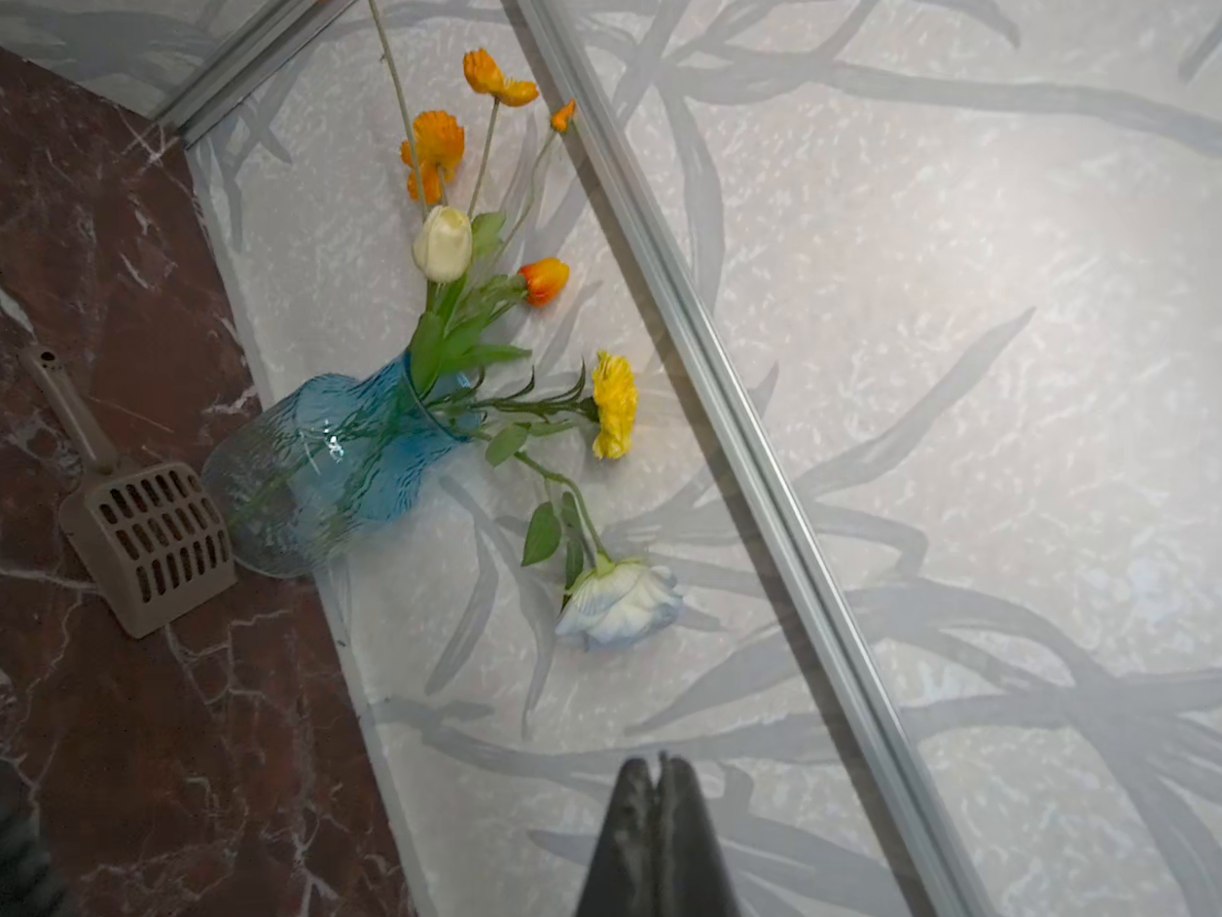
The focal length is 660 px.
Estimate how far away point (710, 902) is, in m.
0.07
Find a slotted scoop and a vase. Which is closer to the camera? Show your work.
Slotted scoop: pixel (143, 526), depth ≈ 43.5 cm
Vase: pixel (318, 469), depth ≈ 49.9 cm
Compare the depths: 43.5 < 49.9
Closer to the camera: slotted scoop
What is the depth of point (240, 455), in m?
0.50
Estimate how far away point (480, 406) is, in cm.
51.3
